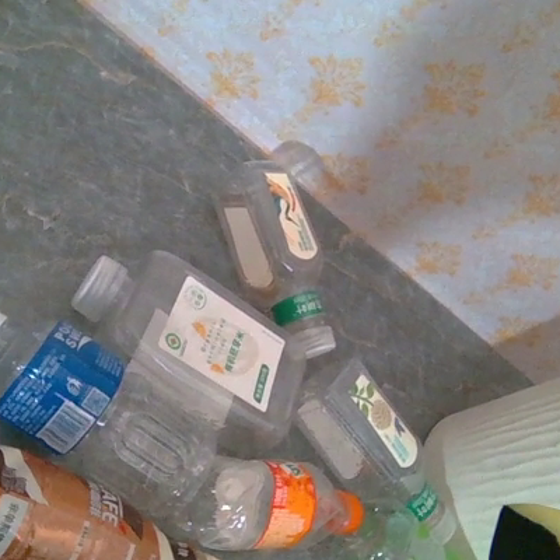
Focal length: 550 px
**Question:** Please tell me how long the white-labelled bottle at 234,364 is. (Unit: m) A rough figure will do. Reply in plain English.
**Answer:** At its longest, the white-labelled bottle at 234,364 measures roughly 0.16 metres.

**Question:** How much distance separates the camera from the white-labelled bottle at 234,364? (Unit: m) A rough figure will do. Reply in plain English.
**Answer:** The z-distance from the camera to the white-labelled bottle at 234,364 is 0.36 metres.

